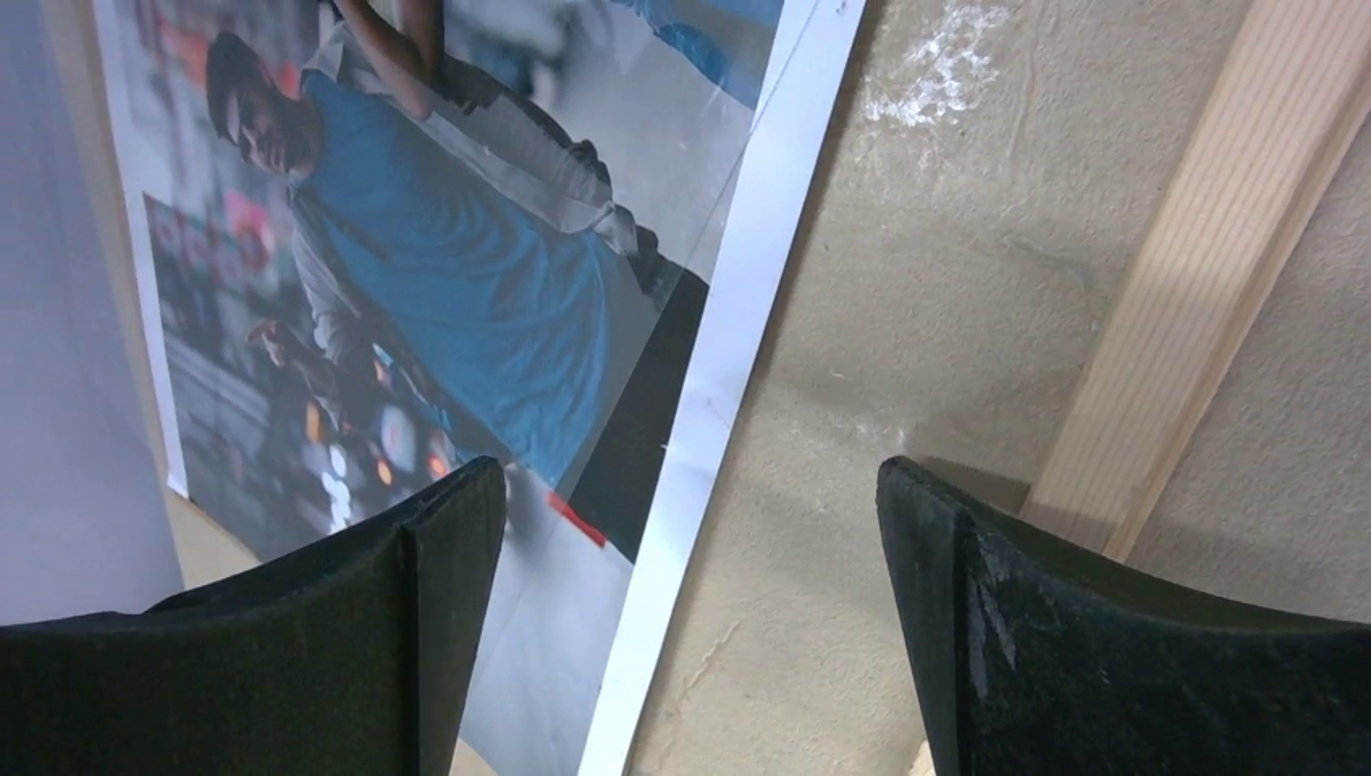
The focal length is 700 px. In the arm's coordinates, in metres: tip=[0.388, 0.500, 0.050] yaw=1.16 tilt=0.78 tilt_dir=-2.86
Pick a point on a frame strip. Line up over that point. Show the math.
Frame strip: at (1229, 275)
Spot straight below the gripper: (756, 429)
Offset right in the image ≈ 0.087 m
Offset up in the image ≈ 0.044 m
Image right, in the arm's axes = (cos(yaw), sin(yaw)) = (cos(1.16), sin(1.16)) = (0.399, 0.917)
Image up, in the arm's axes = (-sin(yaw), cos(yaw)) = (-0.917, 0.399)
Move = offset right · image right + offset up · image up = 0.087 · (0.399, 0.917) + 0.044 · (-0.917, 0.399) = (-0.006, 0.097) m
Goal = tip + move = (0.388, 0.500) + (-0.006, 0.097) = (0.382, 0.597) m
Distance to move = √((-0.006)² + 0.097²) = 0.097 m
Lined up already (within 0.02 m)? 0.097 ≥ 0.02, so no
